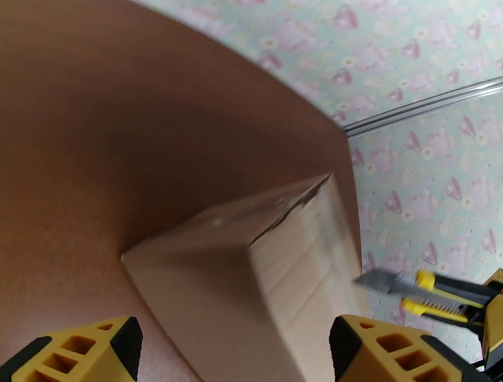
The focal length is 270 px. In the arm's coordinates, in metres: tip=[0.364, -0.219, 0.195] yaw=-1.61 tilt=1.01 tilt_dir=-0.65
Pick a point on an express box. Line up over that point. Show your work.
Express box: at (207, 270)
Where the gripper would land: (106, 288)
Offset right in the picture ≈ 0.024 m
Offset up in the picture ≈ 0.023 m
Picture right, in the arm's axes = (cos(yaw), sin(yaw)) = (cos(-1.61), sin(-1.61)) = (-0.039, -0.999)
Picture up, in the arm's axes = (-sin(yaw), cos(yaw)) = (0.999, -0.039)
Move = offset right × picture right + offset up × picture up = 0.024 × (-0.039, -0.999) + 0.023 × (0.999, -0.039) = (0.022, -0.025) m
Target = tip + move = (0.364, -0.219) + (0.022, -0.025) = (0.386, -0.244) m
Distance to move = √(0.022² + (-0.025)²) = 0.033 m
Lined up before the move (within 0.02 m)? 0.033 ≥ 0.02, so no
